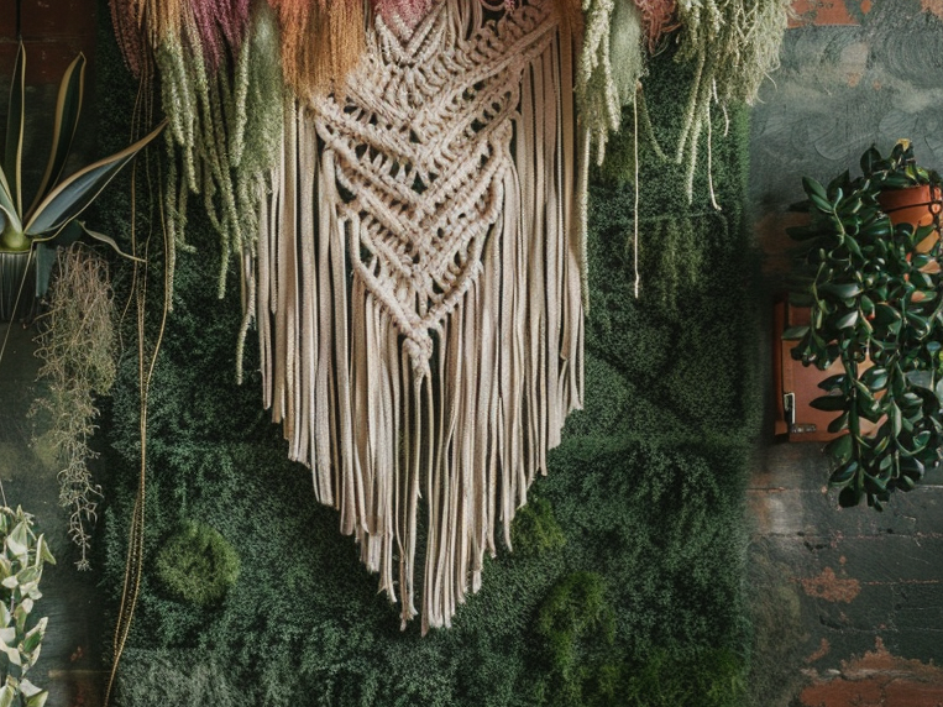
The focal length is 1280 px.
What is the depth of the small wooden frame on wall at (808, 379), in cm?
280.9
